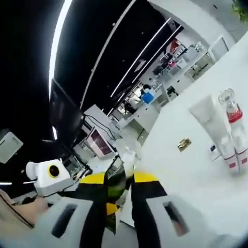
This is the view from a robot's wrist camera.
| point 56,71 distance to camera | 1881 millimeters. |
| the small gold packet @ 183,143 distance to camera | 430 millimeters. |
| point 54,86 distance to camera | 579 millimeters. |
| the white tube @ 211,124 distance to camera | 172 millimeters. |
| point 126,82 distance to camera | 5344 millimeters. |
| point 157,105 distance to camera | 2792 millimeters. |
